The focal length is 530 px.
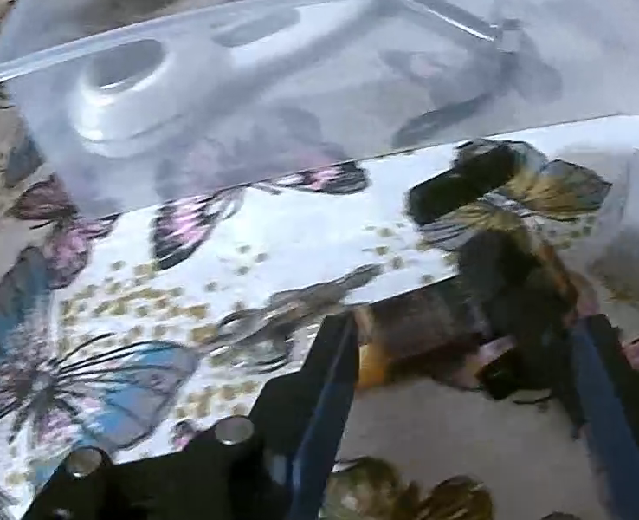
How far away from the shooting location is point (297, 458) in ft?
0.26

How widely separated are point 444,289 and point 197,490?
0.10 meters

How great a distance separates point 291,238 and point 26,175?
124 mm

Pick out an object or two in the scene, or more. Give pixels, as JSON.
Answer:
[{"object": "clear box", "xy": [328, 16]}]

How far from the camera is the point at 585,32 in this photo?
155mm

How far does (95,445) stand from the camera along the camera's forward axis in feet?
0.48

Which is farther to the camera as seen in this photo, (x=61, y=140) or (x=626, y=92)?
(x=626, y=92)

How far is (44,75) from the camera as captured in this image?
13.0 cm

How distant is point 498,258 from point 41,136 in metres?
0.14

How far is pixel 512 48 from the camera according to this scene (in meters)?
0.16

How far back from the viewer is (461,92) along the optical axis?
17.3cm

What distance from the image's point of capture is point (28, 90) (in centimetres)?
13.3

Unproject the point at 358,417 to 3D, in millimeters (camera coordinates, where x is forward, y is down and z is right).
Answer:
(145, 44, 9)

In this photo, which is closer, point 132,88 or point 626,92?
point 132,88

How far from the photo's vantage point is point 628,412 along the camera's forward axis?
0.07 m

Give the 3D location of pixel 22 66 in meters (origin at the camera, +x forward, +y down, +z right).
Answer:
(0.125, -0.048, -0.087)

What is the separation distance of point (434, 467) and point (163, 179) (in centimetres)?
12.6

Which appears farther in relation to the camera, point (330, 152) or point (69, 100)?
point (330, 152)
